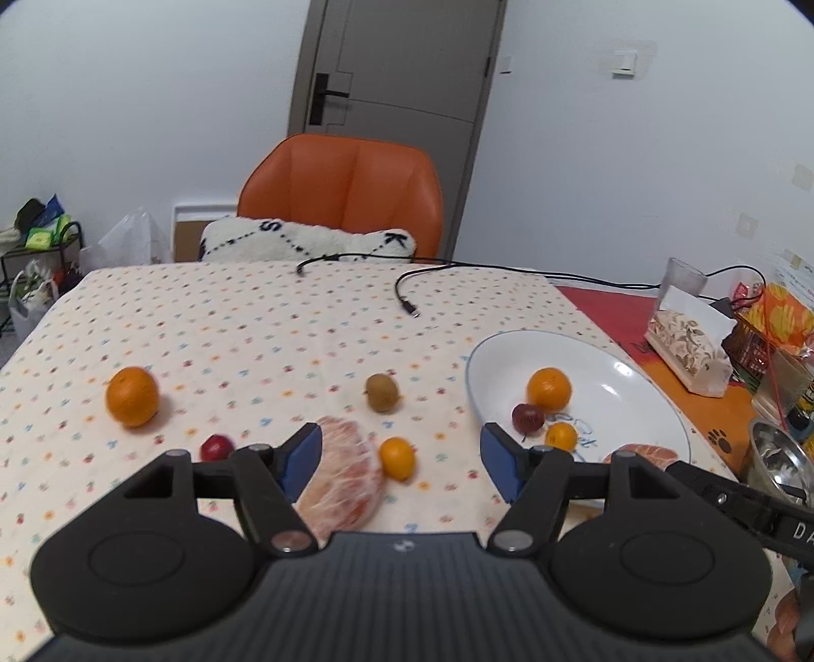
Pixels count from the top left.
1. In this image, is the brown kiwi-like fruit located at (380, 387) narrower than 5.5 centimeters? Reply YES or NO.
YES
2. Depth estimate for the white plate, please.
It's 31.4 centimeters away.
